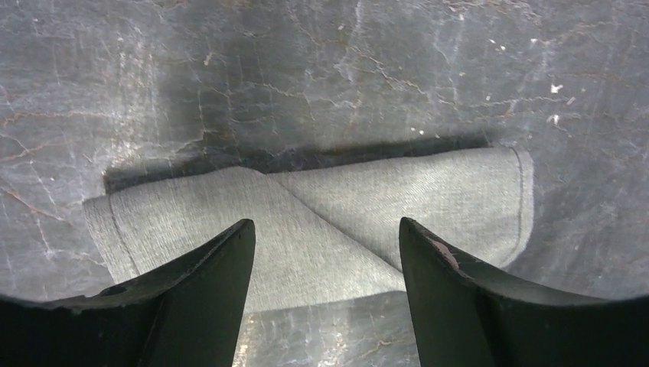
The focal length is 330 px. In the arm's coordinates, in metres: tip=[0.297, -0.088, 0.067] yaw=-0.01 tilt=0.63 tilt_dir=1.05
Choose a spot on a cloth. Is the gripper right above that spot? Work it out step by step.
Cloth: pixel (325, 213)
Where the gripper would land: (303, 197)
Offset right in the image ≈ 0.013 m
Offset up in the image ≈ -0.012 m
Image right, in the arm's axes = (cos(yaw), sin(yaw)) = (cos(-0.01), sin(-0.01)) = (1.000, -0.010)
Image up, in the arm's axes = (-sin(yaw), cos(yaw)) = (0.010, 1.000)
Move = offset right × image right + offset up × image up = 0.013 × (1.000, -0.010) + (-0.012) × (0.010, 1.000) = (0.013, -0.012) m
Goal = tip + move = (0.297, -0.088) + (0.013, -0.012) = (0.310, -0.100) m
Length of the move = √(0.013² + (-0.012)²) = 0.018 m
Lined up (within 0.02 m)? 0.018 < 0.02, so yes
